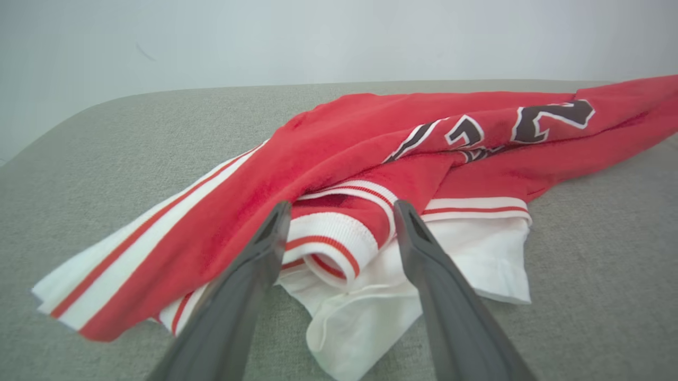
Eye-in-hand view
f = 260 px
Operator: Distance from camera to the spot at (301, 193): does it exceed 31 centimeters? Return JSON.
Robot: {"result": false}
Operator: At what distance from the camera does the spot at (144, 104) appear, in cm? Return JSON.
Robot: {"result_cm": 31.2}
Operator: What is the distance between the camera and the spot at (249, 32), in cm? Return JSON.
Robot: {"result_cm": 43.9}
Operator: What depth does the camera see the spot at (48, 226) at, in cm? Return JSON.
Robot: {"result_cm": 16.4}
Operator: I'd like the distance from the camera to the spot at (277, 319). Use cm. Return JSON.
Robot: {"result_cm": 12.5}
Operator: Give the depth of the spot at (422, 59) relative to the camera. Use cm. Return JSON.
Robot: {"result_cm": 50.2}
